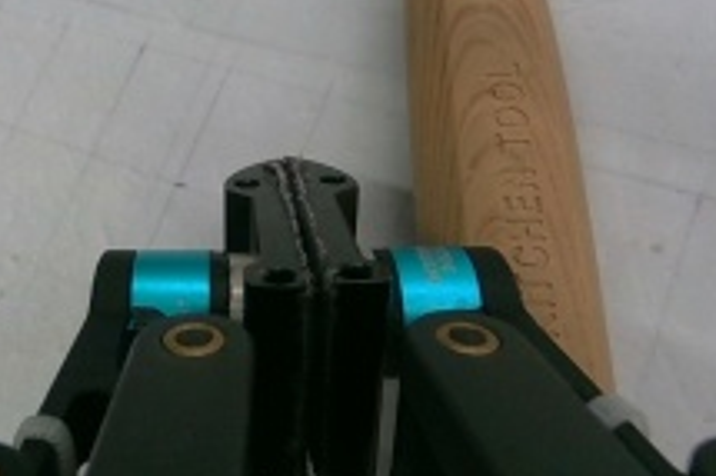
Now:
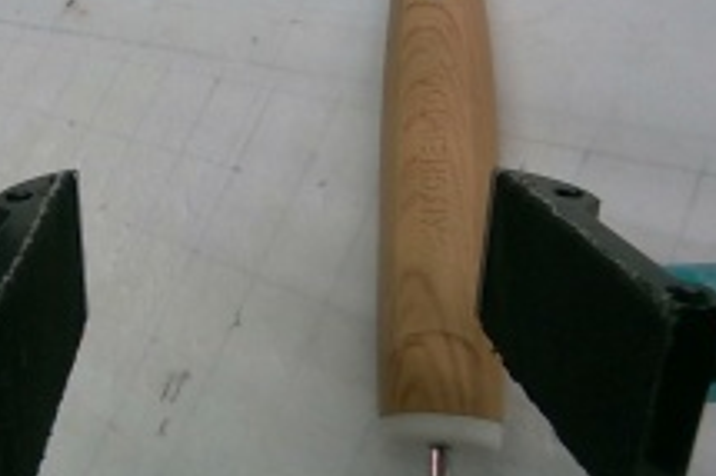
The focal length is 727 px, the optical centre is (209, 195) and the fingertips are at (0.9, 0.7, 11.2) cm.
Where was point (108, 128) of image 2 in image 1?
out of view
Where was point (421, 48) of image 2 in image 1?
[481, 37]
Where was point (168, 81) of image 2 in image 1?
[66, 44]
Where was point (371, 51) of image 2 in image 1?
[372, 24]
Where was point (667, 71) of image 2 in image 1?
out of view
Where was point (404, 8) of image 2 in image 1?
out of view
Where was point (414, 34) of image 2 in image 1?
[467, 16]
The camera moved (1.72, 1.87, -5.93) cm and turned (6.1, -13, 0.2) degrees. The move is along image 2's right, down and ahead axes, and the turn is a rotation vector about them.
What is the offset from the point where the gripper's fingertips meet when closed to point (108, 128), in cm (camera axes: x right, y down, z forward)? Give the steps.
In image 1: out of view, so can't triangulate
Estimated depth ≈ 22.1 cm
Right of the camera = (x - centre x) × depth / focal length = (108 - 209) × 22.1 / 727 = -3.1 cm
Down from the camera = (y - centre y) × depth / focal length = (128 - 195) × 22.1 / 727 = -2.0 cm
Offset = (right, down, depth) - fingertips = (-3.1, -2.0, 22.1) - (0.9, 0.7, 11.2) = (-4.0, -2.7, 10.9) cm
Would closing now pinch that exact spot? no
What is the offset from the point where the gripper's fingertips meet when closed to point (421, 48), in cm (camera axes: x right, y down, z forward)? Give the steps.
In image 1: (481, 37)
Lens distortion: small
With the camera's turn undone = (481, 37) rotated by (-6.1, 13, -0.2) degrees = (682, 101)
Shift in x = 682 - 421 = 261 px
Pixels from centre = 682 - 209 = 473 px
Depth = (focal length × move right - pixels from centre × move ahead) / shift = (727 × 1.72 - 473 × (-5.93)) / 261 = (1250.44 - (-2804.89)) / 261 = 4055.33 / 261 = 15.5 cm
Right of the camera = (x - centre x) × depth / focal length = (421 - 209) × 15.5 / 727 = 4.5 cm
Down from the camera = (y - centre y) × depth / focal length = (48 - 195) × 15.5 / 727 = -3.1 cm
Offset = (right, down, depth) - fingertips = (4.5, -3.1, 15.5) - (0.9, 0.7, 11.2) = (3.6, -3.8, 4.3) cm
Would closing now pinch that exact spot? no
